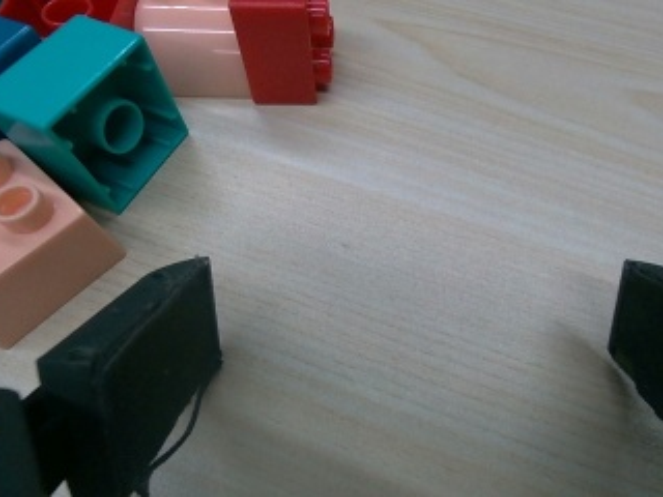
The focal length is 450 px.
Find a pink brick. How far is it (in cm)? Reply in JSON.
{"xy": [7, 239], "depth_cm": 9.1}
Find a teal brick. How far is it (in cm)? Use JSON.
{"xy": [92, 110], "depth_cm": 10.2}
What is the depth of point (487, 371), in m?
0.100
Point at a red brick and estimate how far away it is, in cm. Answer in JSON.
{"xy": [282, 48], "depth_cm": 12.0}
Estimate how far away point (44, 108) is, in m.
0.091
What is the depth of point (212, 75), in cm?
13.2
